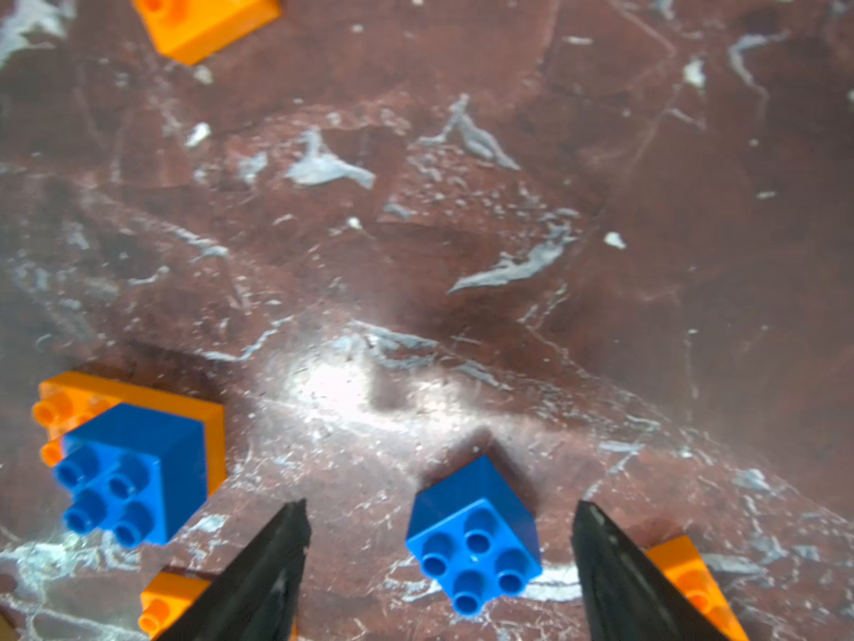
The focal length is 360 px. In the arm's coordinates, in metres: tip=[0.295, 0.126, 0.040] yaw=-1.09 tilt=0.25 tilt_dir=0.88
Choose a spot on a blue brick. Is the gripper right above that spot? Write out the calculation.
Blue brick: pixel (472, 535)
Spot straight below the gripper: (449, 448)
Offset right in the picture ≈ 0.009 m
Offset up in the picture ≈ -0.015 m
Picture right, in the arm's axes = (cos(yaw), sin(yaw)) = (cos(-1.09), sin(-1.09)) = (0.462, -0.887)
Picture up, in the arm's axes = (-sin(yaw), cos(yaw)) = (0.887, 0.462)
Move = offset right * picture right + offset up * picture up = 0.009 * (0.462, -0.887) + (-0.015) * (0.887, 0.462) = (-0.009, -0.015) m
Goal = tip + move = (0.295, 0.126) + (-0.009, -0.015) = (0.286, 0.111) m
Length of the move = sqrt((-0.009)^2 + (-0.015)^2) = 0.017 m
Lined up (within 0.02 m)? 0.017 < 0.02, so yes
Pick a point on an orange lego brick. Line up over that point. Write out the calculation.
Orange lego brick: pixel (675, 557)
Spot straight below the gripper: (449, 448)
Offset right in the picture ≈ 0.076 m
Offset up in the picture ≈ -0.029 m
Picture right, in the arm's axes = (cos(yaw), sin(yaw)) = (cos(-1.09), sin(-1.09)) = (0.462, -0.887)
Picture up, in the arm's axes = (-sin(yaw), cos(yaw)) = (0.887, 0.462)
Move = offset right * picture right + offset up * picture up = 0.076 * (0.462, -0.887) + (-0.029) * (0.887, 0.462) = (0.009, -0.081) m
Goal = tip + move = (0.295, 0.126) + (0.009, -0.081) = (0.304, 0.045) m
Length of the move = sqrt(0.009^2 + (-0.081)^2) = 0.081 m
Lined up already (within 0.02 m)? 0.081 >= 0.02, so no
